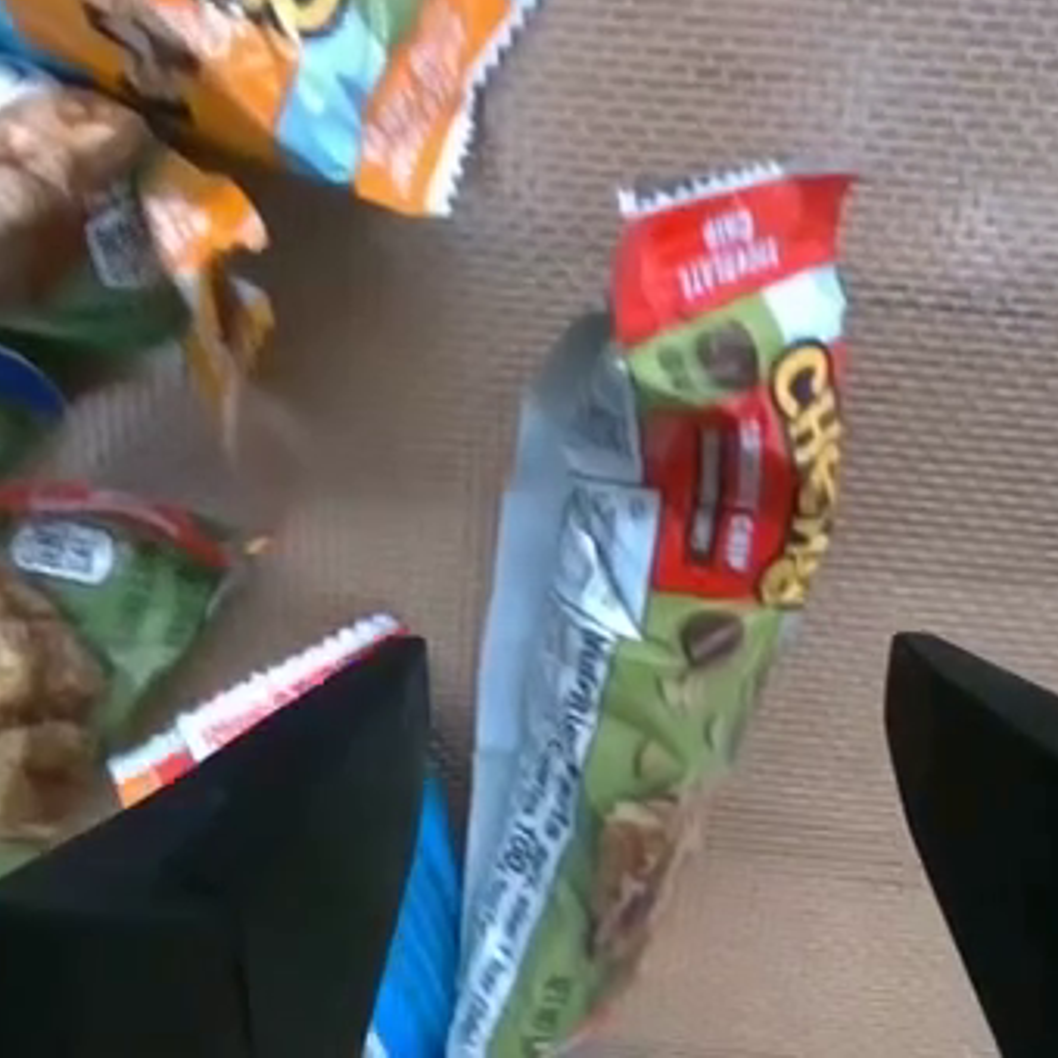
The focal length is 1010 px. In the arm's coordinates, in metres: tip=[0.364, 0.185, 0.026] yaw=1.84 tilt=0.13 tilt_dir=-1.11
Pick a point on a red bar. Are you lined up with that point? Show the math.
Red bar: pixel (689, 639)
Going straight down, the gripper lands at: (666, 629)
Error right in the image ≈ 0.003 m
Error up in the image ≈ -0.002 m
Image right, in the arm's axes = (cos(yaw), sin(yaw)) = (cos(1.84), sin(1.84)) = (-0.266, 0.964)
Image up, in the arm's axes = (-sin(yaw), cos(yaw)) = (-0.964, -0.266)
Move = error right × image right + error up × image up = 0.003 × (-0.266, 0.964) + (-0.002) × (-0.964, -0.266) = (0.001, 0.003) m
Target = tip + move = (0.364, 0.185) + (0.001, 0.003) = (0.365, 0.188) m
Length of the move = √(0.001² + 0.003²) = 0.003 m
Lined up (within 0.02 m)? 0.003 < 0.02, so yes
